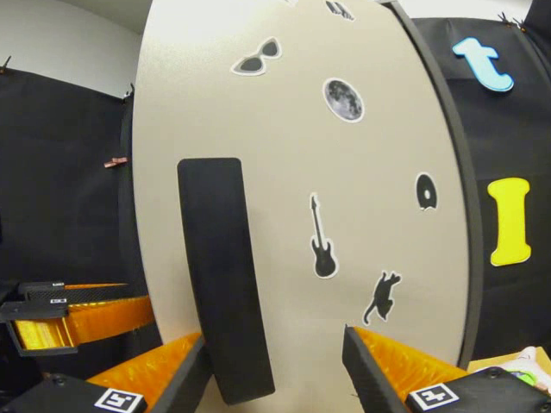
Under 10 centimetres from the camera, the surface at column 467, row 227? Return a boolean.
false

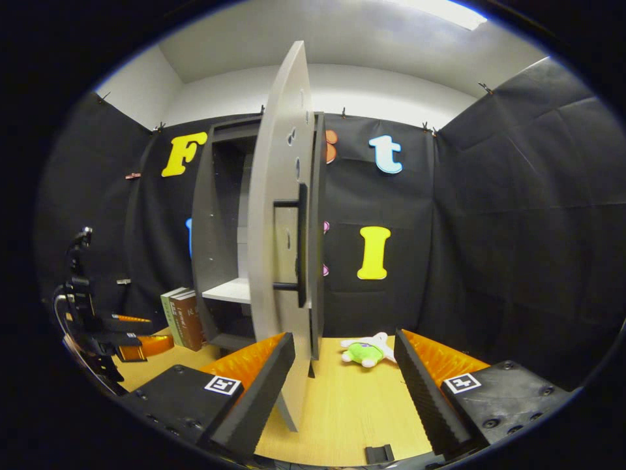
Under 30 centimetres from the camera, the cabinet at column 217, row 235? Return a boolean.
false

